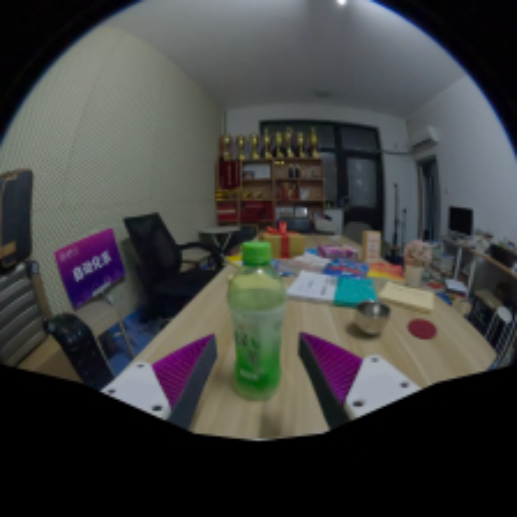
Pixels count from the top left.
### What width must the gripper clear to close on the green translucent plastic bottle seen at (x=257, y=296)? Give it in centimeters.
It's about 4.9 cm across.

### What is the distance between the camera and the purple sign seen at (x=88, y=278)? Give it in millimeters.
Around 962 mm.

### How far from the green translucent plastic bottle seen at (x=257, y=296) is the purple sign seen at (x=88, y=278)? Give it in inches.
Approximately 54.3 in.

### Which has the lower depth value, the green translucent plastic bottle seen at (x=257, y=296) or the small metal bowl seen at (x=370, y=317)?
The green translucent plastic bottle, by the look of it.

